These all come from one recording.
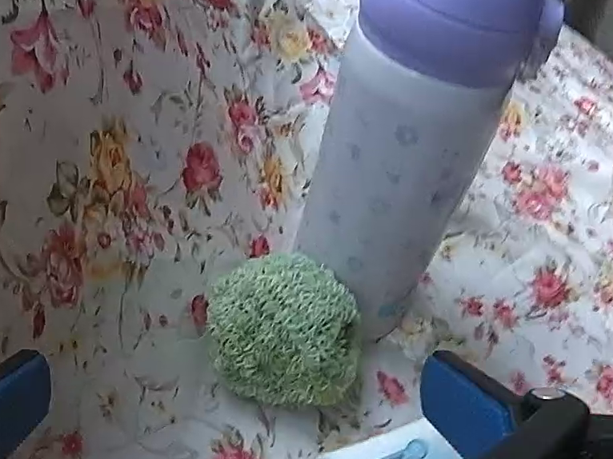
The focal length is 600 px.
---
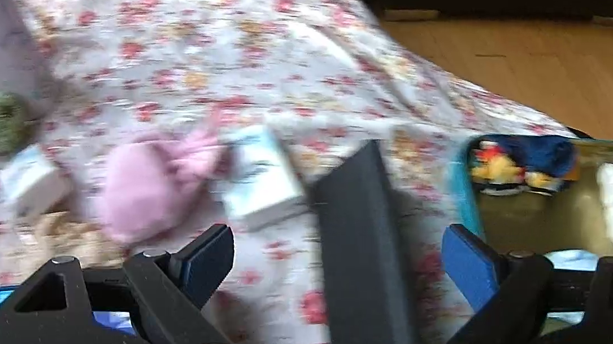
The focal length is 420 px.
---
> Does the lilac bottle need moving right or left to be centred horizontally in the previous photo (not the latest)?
Left
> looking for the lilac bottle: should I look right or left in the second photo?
Left
